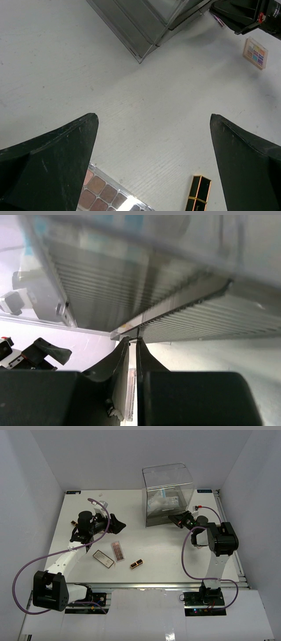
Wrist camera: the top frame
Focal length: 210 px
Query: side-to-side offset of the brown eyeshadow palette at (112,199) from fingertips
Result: 6.1 cm left.
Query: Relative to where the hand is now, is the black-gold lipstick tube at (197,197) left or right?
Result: Right.
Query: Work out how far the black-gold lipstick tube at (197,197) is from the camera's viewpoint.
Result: 32.9 cm.
